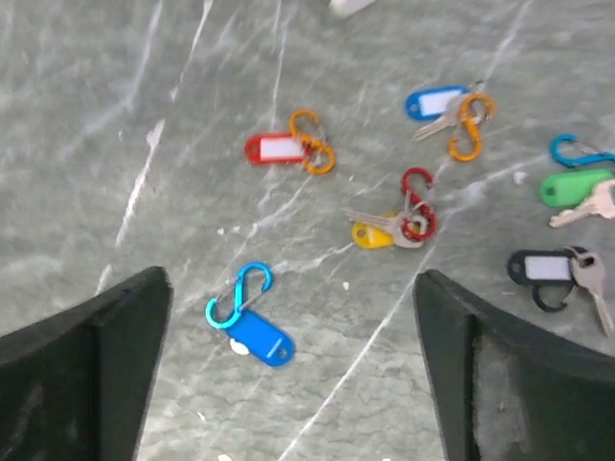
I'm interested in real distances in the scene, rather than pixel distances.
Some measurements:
the spot at pixel (597, 104) → the spot at pixel (518, 146) length: 6.7 centimeters.
measured depth of the spot at pixel (47, 52): 38.7 centimeters.
the spot at pixel (298, 184) depth value: 34.3 centimeters.
the spot at pixel (314, 295) camera depth: 32.2 centimeters.
camera depth of the spot at pixel (518, 146): 33.8 centimeters.
direct distance the spot at pixel (298, 184)–the spot at pixel (47, 52): 23.5 centimeters.
the spot at pixel (597, 104) range from camera: 34.2 centimeters.
